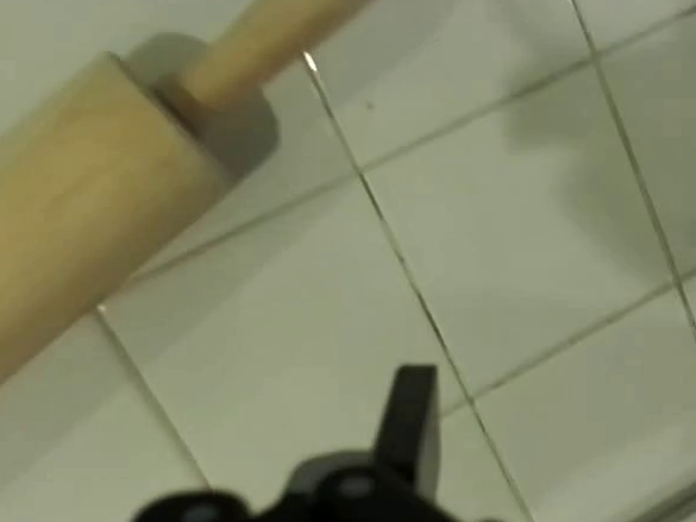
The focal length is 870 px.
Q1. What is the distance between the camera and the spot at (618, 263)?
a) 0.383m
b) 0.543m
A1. a

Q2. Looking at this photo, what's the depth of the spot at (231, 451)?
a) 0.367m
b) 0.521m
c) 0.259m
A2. a

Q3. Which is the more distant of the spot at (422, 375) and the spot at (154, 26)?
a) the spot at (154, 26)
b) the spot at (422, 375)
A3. a

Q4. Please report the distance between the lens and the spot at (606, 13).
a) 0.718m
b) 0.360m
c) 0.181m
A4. b

